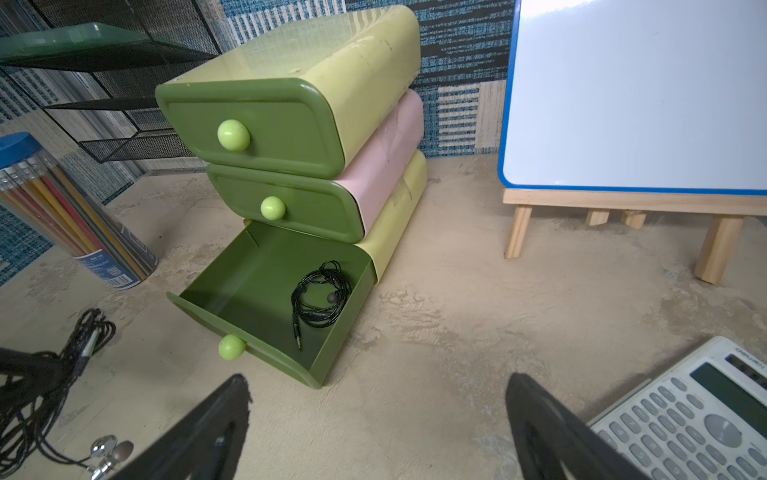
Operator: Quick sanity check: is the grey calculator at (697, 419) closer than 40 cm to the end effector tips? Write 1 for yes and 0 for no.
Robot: 1
